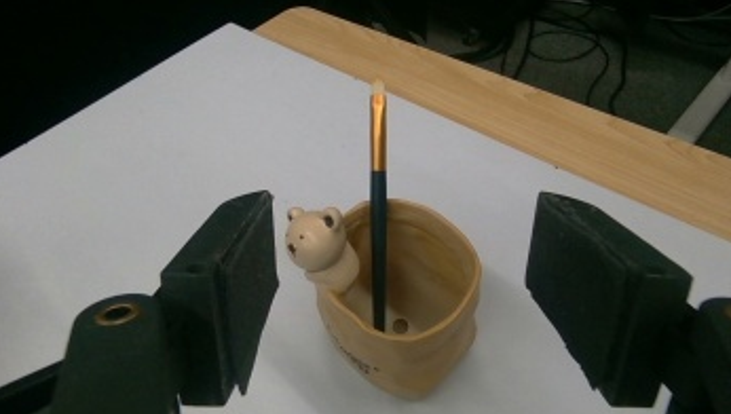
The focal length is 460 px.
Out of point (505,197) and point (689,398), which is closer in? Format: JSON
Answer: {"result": "point (689,398)"}
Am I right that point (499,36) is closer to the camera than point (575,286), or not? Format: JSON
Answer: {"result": false}
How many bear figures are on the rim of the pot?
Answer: One
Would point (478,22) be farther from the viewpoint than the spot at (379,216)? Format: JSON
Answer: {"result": true}
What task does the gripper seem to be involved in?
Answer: Placing or removing a brush
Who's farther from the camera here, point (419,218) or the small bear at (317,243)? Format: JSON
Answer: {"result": "point (419,218)"}
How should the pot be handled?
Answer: Gently, keeping it upright
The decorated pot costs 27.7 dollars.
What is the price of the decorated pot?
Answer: 27.7 dollars
